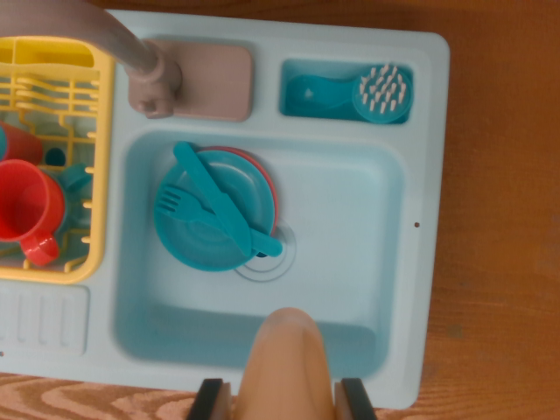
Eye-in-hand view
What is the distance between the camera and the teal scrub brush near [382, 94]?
About 367mm.
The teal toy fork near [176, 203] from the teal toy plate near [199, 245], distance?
About 39mm.
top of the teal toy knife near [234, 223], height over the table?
About 60mm.
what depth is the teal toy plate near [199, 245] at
About 436mm.
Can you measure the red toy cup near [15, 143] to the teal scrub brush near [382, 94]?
About 268mm.
